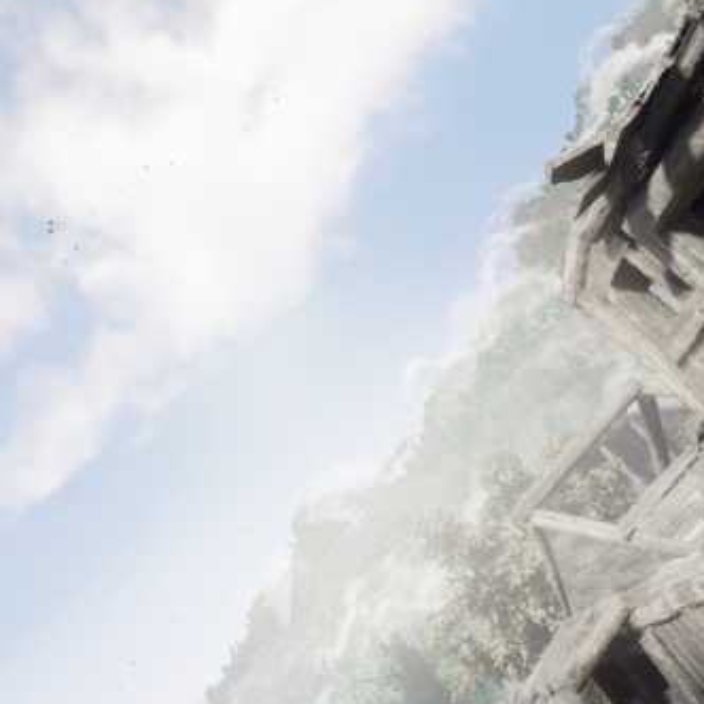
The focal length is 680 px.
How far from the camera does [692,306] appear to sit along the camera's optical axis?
30.9ft

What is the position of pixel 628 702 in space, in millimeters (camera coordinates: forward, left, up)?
(20209, -7151, -9129)

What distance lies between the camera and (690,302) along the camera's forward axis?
30.8ft

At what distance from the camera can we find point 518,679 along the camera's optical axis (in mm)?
40244

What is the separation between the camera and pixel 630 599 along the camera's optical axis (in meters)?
17.0

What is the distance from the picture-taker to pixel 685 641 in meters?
16.0

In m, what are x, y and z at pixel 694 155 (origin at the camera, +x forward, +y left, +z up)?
(7.76, -3.69, 2.22)

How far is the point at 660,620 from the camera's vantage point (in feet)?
53.0

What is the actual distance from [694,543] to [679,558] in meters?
0.57

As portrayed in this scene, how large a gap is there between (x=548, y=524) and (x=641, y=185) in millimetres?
10419

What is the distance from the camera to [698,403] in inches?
409

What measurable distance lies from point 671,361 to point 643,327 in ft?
2.00

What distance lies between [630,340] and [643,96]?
4.43 m

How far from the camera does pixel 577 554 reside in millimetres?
17793

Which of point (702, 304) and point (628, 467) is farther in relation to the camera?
point (628, 467)

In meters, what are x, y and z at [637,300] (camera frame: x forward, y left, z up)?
(10.38, -4.05, 0.85)

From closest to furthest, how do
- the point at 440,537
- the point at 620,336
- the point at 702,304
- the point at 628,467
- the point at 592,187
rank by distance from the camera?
the point at 592,187 → the point at 702,304 → the point at 620,336 → the point at 440,537 → the point at 628,467

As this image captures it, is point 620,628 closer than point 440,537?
Yes

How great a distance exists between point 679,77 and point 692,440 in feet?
17.5

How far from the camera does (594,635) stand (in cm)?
1708

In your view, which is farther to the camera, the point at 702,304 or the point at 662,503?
the point at 662,503

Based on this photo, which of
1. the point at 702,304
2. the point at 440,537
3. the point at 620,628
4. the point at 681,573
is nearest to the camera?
the point at 702,304

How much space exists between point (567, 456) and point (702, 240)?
35.1ft
